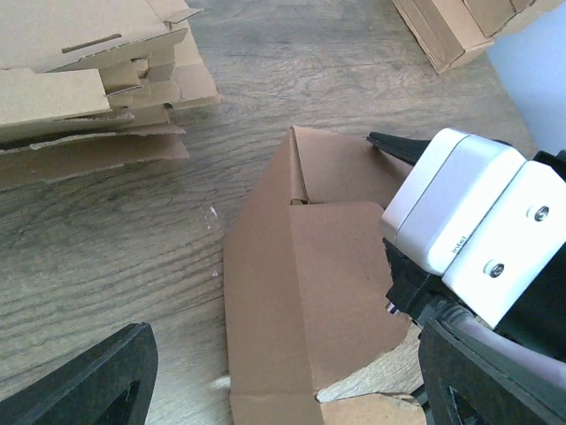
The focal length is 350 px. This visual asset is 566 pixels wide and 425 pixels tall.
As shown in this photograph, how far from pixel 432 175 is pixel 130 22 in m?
0.316

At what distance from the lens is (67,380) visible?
6.2 centimetres

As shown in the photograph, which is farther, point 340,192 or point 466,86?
point 466,86

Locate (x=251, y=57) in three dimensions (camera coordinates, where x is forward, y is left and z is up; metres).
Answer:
(0.434, 0.044, 0.199)

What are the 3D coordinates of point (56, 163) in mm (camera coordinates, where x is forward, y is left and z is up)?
(280, 188, 43)

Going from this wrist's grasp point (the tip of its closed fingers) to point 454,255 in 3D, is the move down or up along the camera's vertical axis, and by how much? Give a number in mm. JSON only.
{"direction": "up", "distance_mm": 24}

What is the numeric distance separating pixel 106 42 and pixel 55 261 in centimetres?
19.0

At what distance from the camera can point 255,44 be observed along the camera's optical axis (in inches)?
17.38

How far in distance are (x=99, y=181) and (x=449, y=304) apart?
1.039ft

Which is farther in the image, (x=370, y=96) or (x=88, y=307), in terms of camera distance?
(x=370, y=96)

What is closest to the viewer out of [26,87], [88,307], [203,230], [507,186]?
[507,186]

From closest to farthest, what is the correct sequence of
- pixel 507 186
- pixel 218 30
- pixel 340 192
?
1. pixel 507 186
2. pixel 340 192
3. pixel 218 30

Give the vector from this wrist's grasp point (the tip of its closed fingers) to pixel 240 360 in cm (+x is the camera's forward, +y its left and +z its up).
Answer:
(17.7, 3.7, -8.0)

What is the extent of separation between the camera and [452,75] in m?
0.590

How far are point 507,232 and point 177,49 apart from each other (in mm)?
392

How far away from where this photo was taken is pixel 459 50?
21.12 inches

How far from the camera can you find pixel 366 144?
21.2 cm

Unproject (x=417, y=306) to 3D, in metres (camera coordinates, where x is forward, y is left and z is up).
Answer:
(0.103, -0.039, -0.027)

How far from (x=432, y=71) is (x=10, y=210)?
600 millimetres

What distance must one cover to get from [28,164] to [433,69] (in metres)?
0.580

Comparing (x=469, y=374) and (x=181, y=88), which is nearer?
(x=469, y=374)

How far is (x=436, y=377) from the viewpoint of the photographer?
85 millimetres

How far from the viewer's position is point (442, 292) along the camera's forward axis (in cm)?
10.1

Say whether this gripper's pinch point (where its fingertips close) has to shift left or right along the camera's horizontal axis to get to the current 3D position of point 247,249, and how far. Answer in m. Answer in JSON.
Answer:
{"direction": "left", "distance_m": 0.030}

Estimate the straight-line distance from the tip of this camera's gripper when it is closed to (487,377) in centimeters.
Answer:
4.9

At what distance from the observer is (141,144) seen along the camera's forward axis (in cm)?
31.1

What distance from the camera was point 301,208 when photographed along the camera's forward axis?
17.9 cm
